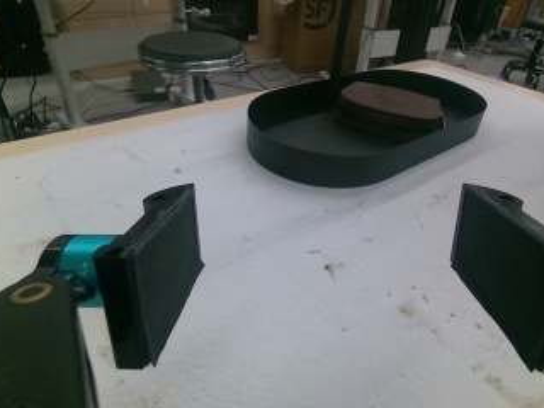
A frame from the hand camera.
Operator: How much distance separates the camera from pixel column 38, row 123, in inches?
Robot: It's roughly 67 inches from the lens.
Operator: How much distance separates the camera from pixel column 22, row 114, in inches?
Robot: It's roughly 66 inches from the lens.
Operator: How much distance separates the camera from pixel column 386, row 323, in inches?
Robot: It's roughly 8 inches from the lens.
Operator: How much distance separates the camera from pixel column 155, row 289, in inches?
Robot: It's roughly 3 inches from the lens.
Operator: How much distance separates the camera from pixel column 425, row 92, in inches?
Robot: It's roughly 19 inches from the lens.
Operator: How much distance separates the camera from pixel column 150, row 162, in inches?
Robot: It's roughly 13 inches from the lens.
